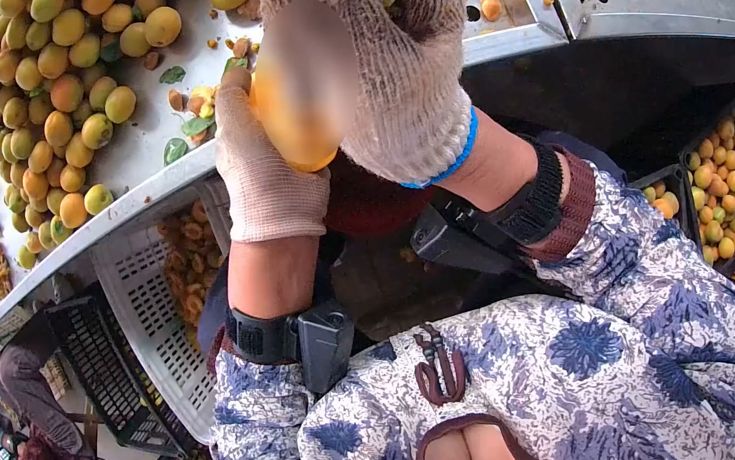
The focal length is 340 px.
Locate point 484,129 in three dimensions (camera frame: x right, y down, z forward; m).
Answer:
(0.056, -0.048, 0.150)

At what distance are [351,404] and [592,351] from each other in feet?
0.534

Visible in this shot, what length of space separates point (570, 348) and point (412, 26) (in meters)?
0.199

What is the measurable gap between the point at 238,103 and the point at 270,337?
0.158m

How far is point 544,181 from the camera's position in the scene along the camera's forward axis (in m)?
0.161

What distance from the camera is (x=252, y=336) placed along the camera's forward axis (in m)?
0.222

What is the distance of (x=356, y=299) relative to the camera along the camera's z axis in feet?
2.626

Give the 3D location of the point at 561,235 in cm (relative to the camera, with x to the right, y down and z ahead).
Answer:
(11.1, 0.4, 17.1)

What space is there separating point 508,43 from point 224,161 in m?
0.244

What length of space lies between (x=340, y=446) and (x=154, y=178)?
11.88 inches

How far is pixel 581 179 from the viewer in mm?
165

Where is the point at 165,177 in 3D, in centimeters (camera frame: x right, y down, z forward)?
(-20.7, -5.2, 30.0)

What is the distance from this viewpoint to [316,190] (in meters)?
0.220

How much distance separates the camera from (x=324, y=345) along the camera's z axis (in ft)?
0.694

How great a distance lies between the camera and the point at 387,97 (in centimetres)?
9.5

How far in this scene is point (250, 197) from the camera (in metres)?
0.193

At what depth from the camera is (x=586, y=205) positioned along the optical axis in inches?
6.51
